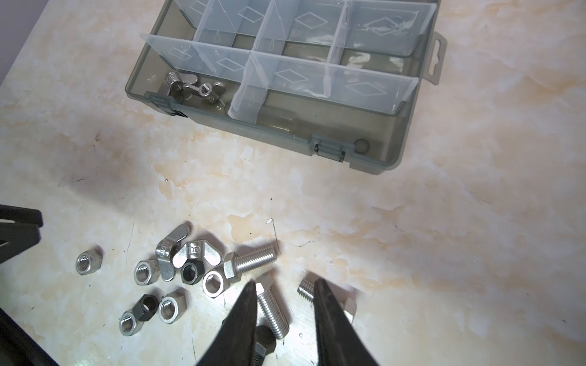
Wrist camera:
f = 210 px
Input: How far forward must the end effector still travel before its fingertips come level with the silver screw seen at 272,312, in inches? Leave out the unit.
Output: 2.0
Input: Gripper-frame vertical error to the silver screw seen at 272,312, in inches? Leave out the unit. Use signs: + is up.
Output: -3.9
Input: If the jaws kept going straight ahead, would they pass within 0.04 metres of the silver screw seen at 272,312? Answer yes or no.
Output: No.
